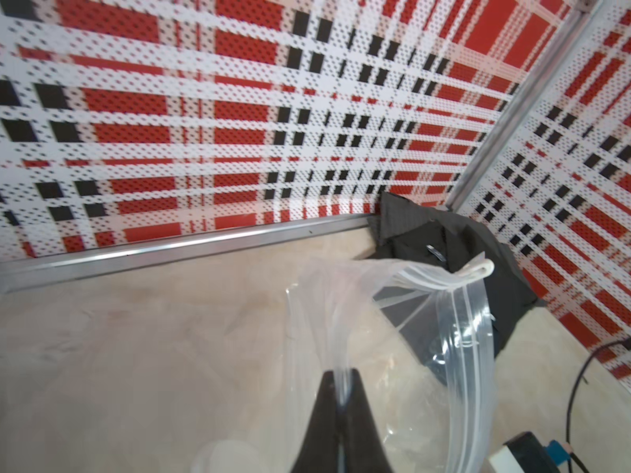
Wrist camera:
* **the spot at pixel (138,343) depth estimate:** 0.295 m
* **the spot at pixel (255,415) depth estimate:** 0.273 m
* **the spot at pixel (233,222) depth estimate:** 0.459 m
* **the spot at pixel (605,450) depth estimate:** 0.324 m
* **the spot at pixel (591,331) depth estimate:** 0.489 m
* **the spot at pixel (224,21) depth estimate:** 0.269 m
